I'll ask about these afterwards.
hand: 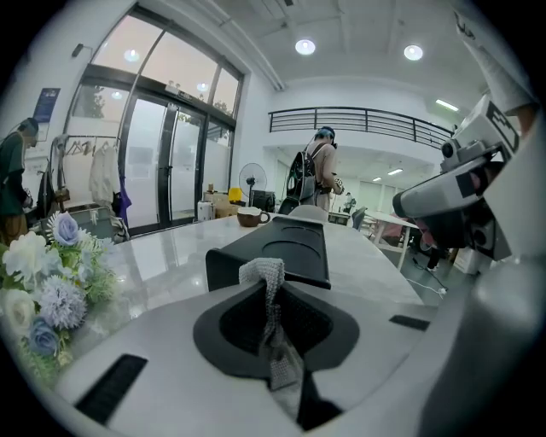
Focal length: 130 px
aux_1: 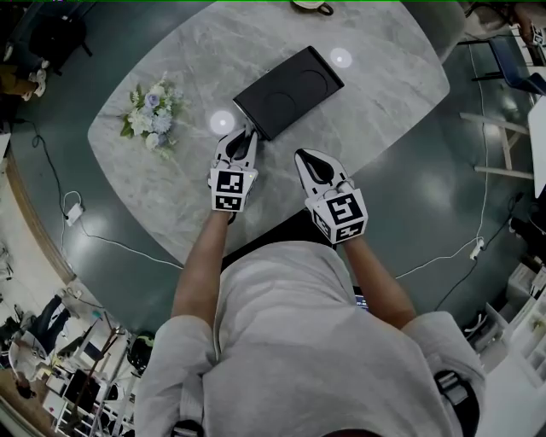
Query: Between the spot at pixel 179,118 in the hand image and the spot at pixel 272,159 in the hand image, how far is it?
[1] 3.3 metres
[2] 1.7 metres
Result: [1] 3.3 metres
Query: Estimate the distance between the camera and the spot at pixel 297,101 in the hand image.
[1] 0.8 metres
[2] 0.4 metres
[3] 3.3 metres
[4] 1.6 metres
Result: [3] 3.3 metres
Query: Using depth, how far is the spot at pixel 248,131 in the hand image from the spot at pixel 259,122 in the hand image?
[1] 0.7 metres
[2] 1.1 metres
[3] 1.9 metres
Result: [1] 0.7 metres
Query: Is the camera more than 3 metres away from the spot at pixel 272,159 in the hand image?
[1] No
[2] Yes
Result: [2] Yes
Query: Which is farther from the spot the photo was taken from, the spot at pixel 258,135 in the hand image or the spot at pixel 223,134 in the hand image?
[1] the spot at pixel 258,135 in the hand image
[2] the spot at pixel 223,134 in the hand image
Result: [1] the spot at pixel 258,135 in the hand image
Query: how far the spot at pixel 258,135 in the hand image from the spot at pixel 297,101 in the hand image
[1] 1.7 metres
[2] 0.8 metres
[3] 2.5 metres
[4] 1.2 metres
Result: [1] 1.7 metres
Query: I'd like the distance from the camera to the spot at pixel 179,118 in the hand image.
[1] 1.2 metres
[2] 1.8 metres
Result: [2] 1.8 metres
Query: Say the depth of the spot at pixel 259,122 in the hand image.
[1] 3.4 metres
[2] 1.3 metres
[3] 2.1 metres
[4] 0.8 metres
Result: [1] 3.4 metres
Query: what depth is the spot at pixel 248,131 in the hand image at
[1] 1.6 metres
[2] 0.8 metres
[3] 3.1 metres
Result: [3] 3.1 metres
